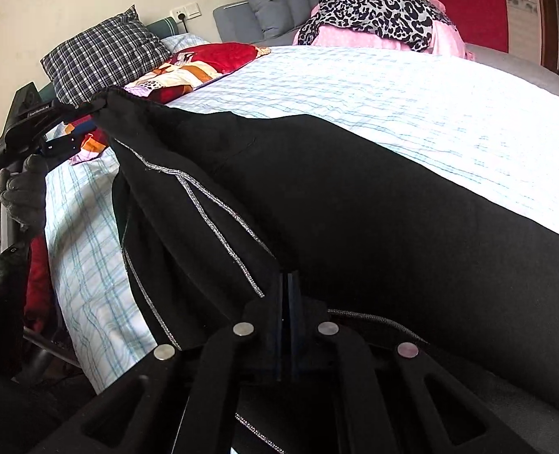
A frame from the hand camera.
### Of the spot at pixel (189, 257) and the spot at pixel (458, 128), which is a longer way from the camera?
The spot at pixel (458, 128).

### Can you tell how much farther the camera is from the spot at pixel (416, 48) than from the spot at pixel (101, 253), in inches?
16.5 in.

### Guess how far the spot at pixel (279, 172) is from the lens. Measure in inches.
9.2 in.

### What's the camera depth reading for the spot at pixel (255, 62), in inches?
25.2 in.

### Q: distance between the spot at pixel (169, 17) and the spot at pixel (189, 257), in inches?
50.8 in.

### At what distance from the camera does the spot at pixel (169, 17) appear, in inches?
31.7 in.

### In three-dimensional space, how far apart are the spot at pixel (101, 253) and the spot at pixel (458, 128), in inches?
18.8 in.

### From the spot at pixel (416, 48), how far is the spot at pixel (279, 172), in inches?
35.1 in.

